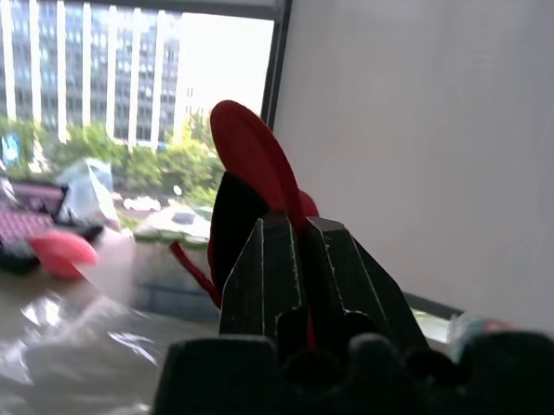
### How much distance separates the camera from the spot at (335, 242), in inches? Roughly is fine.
3 in.

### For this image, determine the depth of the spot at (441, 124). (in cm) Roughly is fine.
62 cm.

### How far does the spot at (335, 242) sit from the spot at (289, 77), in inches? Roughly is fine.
27 in.

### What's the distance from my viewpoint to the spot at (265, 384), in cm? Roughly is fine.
5 cm.

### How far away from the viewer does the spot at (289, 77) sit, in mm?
715 mm.

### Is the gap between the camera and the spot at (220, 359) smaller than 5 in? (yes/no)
Yes.

